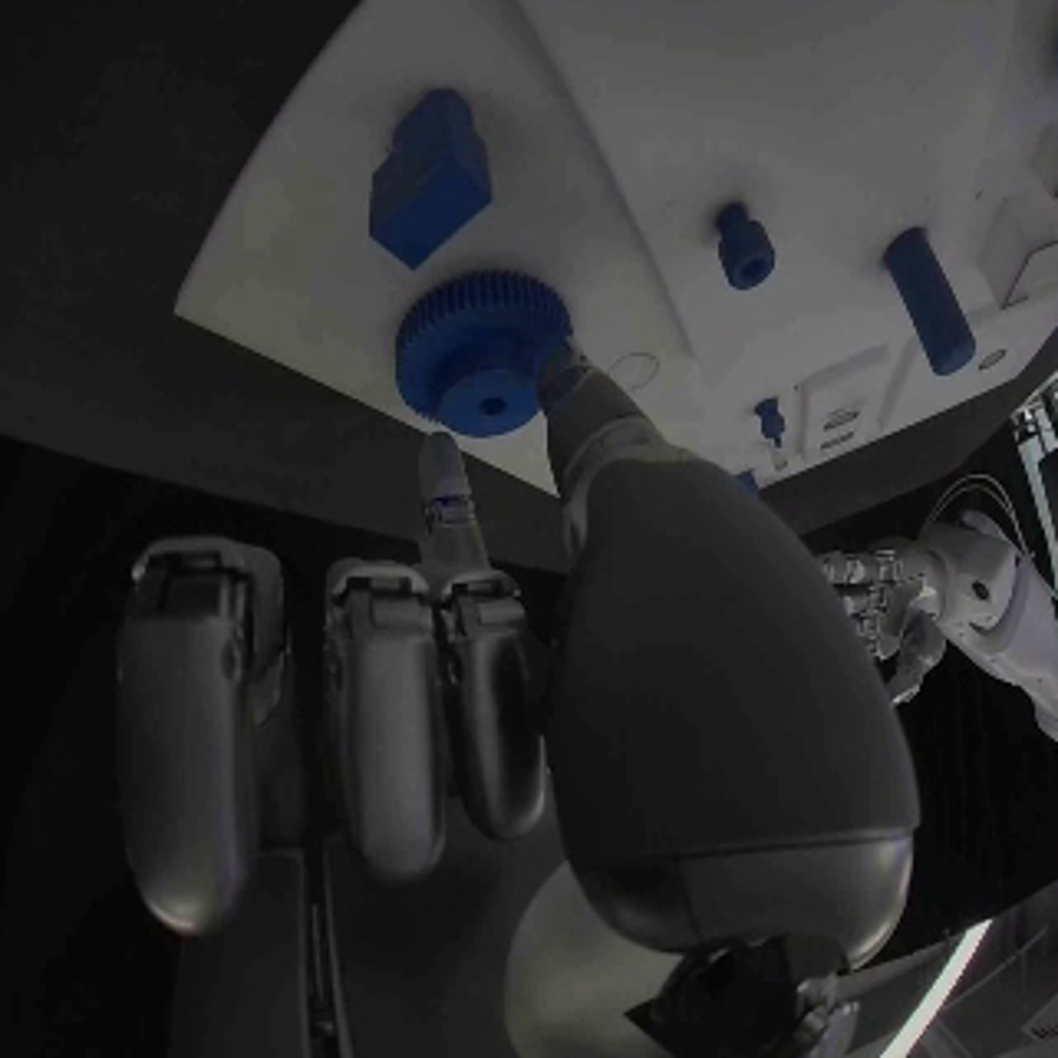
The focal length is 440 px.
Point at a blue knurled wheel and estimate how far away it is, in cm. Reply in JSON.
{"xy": [482, 344], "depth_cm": 12.5}
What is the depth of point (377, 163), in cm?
8.6
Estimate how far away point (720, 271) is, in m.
0.118
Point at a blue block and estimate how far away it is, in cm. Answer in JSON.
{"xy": [426, 176], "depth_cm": 6.8}
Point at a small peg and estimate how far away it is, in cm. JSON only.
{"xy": [743, 238], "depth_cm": 9.4}
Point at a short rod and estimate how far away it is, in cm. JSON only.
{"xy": [927, 301], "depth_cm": 10.1}
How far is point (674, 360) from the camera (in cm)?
17.6
